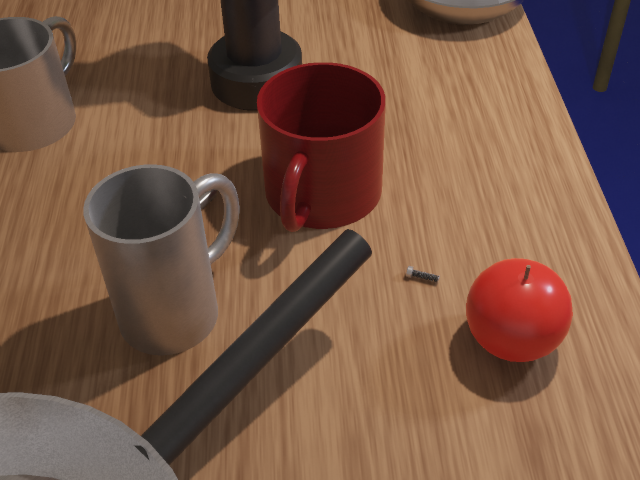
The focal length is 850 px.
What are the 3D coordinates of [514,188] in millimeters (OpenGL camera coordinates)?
(145, 38, -631)

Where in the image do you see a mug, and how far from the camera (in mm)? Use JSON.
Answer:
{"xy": [322, 163], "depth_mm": 562}

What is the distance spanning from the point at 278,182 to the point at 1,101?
22.5 centimetres

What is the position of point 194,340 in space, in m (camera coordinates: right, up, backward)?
(-0.079, -0.063, -0.533)

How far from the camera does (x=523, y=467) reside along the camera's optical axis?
47.3 centimetres

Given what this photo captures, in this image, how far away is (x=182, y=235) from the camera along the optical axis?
1.545 ft

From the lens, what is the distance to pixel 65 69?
0.714 m

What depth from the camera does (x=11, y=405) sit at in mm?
461

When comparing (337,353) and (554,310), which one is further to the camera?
(337,353)

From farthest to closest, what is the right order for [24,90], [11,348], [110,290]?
[24,90] > [11,348] > [110,290]

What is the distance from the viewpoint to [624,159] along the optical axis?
1.554m

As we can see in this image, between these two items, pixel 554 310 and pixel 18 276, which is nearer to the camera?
pixel 554 310

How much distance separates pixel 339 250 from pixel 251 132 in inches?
8.79

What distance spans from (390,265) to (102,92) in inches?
12.25

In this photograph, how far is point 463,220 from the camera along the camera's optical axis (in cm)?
60.9

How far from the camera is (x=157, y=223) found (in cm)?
53.5

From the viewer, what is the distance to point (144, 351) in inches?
20.98

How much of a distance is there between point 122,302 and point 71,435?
0.083 metres
